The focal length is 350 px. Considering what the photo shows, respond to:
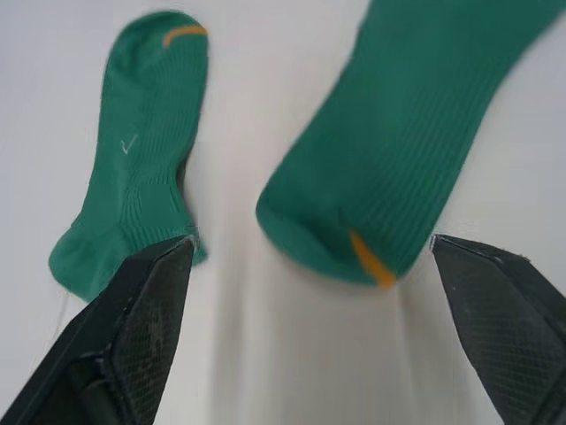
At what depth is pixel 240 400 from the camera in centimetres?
17.0

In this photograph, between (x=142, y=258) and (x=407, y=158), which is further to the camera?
(x=407, y=158)

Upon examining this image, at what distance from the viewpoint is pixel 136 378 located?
0.205 ft

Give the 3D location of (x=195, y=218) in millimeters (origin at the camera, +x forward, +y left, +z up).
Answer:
(213, 54, -4)

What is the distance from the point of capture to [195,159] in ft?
0.76

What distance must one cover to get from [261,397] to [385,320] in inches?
2.77

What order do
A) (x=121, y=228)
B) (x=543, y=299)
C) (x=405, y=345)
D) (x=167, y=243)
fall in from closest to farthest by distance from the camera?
(x=543, y=299) < (x=167, y=243) < (x=405, y=345) < (x=121, y=228)

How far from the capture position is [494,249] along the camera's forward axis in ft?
0.26

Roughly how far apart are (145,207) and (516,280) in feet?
0.63

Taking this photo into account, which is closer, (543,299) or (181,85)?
(543,299)

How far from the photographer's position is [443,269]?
9.6cm

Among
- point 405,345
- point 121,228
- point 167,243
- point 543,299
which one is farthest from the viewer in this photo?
point 121,228

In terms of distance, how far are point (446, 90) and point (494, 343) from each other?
13.2 cm

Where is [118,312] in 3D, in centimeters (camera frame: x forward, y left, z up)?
(6.1, 2.9, -1.8)

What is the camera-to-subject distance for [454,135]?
159 mm

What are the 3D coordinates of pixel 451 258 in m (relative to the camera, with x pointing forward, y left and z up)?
(0.091, -0.044, -0.012)

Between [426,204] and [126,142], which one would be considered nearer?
[426,204]

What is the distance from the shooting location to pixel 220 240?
20.2 centimetres

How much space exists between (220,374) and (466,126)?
171mm

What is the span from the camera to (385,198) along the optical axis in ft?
0.51

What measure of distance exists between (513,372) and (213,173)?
187 mm

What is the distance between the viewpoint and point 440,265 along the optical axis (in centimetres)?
9.7

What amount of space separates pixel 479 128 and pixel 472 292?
11.1cm
